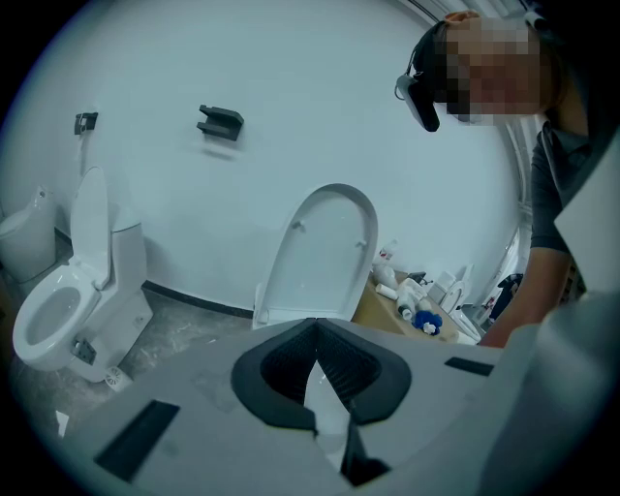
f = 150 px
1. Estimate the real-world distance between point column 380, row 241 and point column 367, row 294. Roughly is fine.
~38 centimeters
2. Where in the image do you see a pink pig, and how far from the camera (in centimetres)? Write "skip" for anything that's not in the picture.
skip
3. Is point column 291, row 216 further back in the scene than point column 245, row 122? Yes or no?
no
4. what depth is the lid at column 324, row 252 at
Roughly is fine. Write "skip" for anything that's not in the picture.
~50 centimeters
